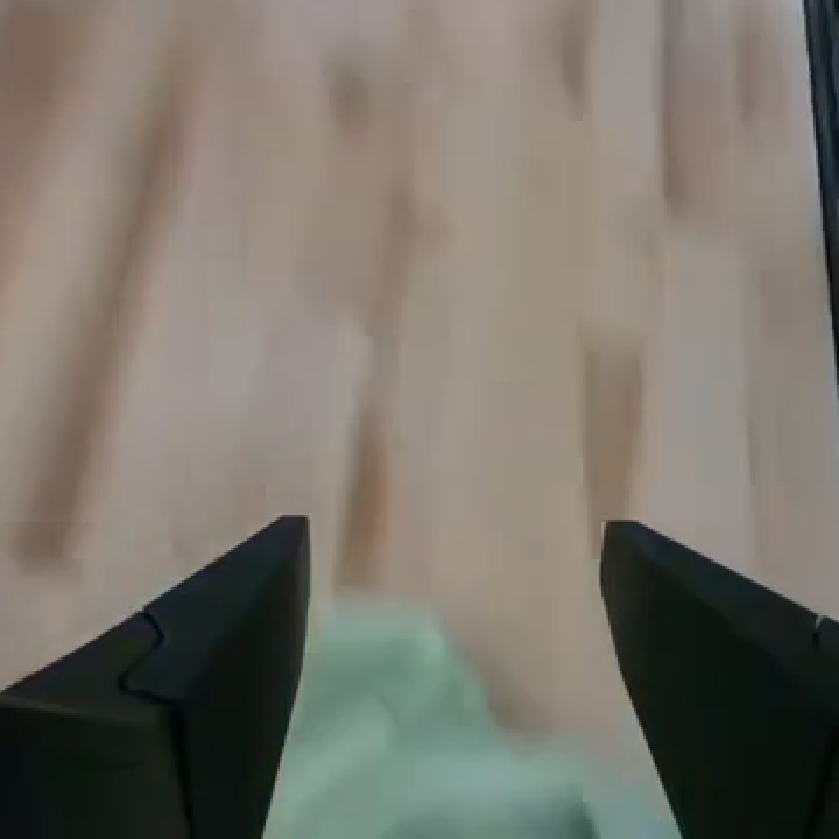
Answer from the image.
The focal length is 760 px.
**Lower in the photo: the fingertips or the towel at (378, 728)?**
the towel at (378, 728)

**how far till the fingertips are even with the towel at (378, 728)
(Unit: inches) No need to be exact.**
5 inches

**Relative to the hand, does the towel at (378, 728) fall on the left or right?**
left

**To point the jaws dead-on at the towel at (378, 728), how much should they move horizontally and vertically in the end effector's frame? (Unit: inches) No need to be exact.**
1 inch left, then 5 inches down

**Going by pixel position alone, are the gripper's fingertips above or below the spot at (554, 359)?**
below

